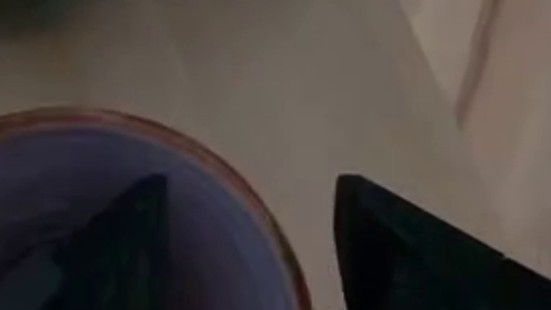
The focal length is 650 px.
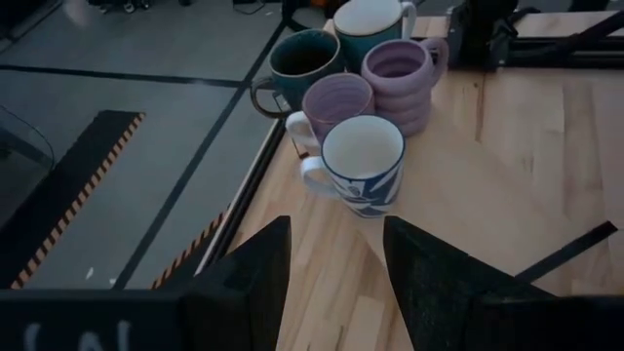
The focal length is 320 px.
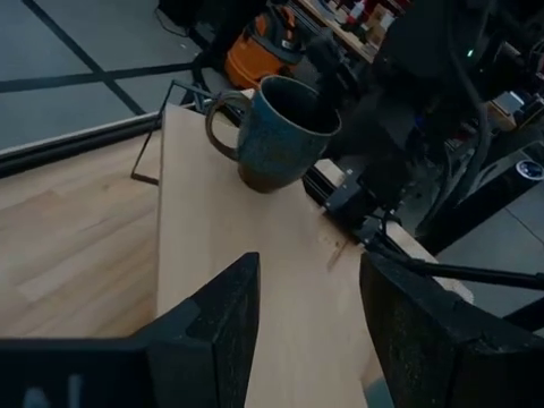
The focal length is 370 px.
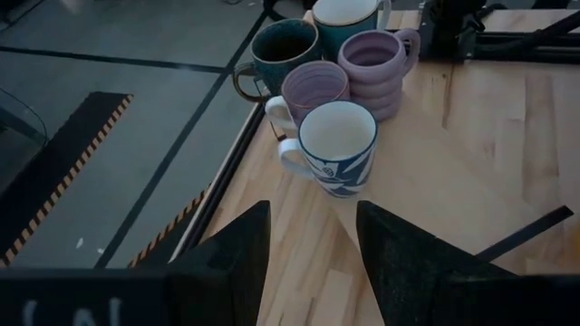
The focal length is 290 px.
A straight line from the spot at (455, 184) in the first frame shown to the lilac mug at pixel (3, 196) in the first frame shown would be 18.2 cm long.
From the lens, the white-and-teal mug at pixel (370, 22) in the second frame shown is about 41.4 cm away.
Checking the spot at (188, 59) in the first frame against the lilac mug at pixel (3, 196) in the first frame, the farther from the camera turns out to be the spot at (188, 59) in the first frame.
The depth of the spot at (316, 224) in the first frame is 23.4 cm.
